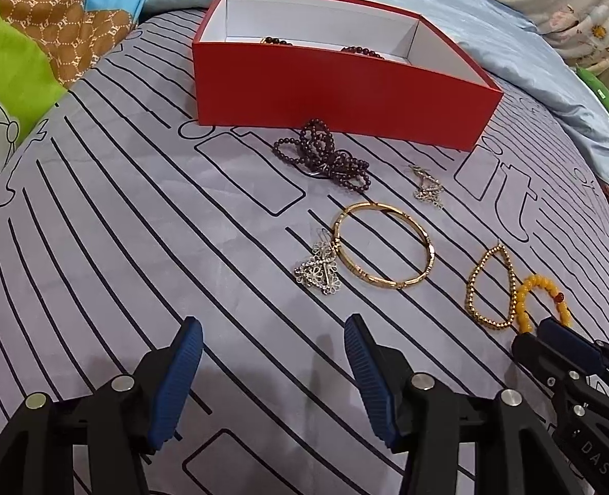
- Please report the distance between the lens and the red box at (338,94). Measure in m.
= 0.192
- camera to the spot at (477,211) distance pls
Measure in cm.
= 20.8
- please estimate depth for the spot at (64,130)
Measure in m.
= 0.182
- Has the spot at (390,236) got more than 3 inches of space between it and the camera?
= Yes.
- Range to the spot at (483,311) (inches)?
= 6.6
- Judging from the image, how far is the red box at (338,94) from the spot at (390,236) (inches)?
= 3.9
